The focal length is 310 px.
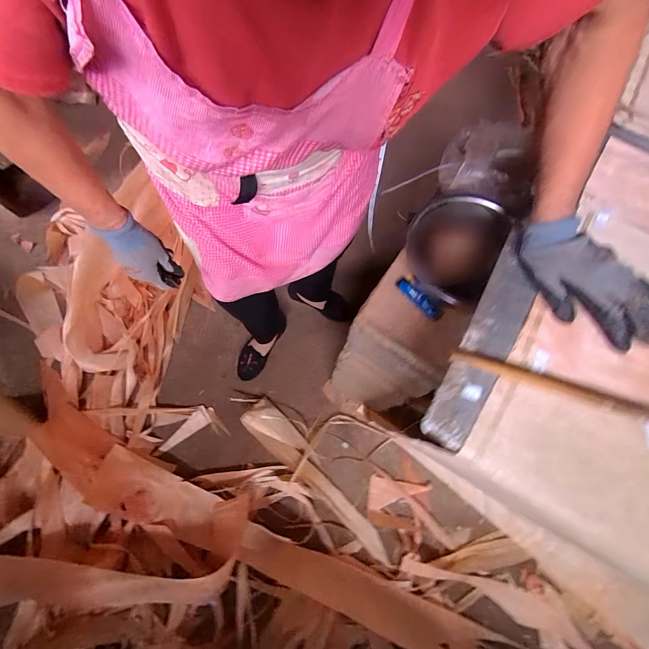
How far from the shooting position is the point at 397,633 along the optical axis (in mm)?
841

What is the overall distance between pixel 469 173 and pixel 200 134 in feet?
1.429

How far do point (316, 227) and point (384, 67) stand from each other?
0.402m

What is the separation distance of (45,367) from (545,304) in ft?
4.368

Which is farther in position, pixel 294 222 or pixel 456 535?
pixel 456 535

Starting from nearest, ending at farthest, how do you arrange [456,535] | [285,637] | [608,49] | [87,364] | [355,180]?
[608,49] < [355,180] < [285,637] < [456,535] < [87,364]

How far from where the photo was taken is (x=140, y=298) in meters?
1.093

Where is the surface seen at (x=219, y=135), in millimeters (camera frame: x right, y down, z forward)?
(-82, -148, 240)

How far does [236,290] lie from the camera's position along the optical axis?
0.691 meters

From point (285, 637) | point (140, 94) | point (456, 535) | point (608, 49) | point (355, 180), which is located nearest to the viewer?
point (140, 94)

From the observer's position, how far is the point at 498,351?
35.8cm

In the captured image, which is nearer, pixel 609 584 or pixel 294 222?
pixel 294 222

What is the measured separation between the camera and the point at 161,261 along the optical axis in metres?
0.527

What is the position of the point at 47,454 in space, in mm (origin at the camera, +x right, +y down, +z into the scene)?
(-785, 368, 871)

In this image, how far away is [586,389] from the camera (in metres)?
0.342

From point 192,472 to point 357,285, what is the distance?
0.810 metres

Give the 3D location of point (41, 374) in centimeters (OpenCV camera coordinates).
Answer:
(-90.5, 16.0, 98.1)

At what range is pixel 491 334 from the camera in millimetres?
366

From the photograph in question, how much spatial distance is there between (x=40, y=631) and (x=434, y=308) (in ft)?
4.196

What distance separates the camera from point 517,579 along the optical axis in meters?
0.883

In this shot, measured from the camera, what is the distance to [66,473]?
0.863m

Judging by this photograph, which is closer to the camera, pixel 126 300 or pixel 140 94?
pixel 140 94

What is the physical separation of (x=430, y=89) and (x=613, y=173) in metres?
0.390
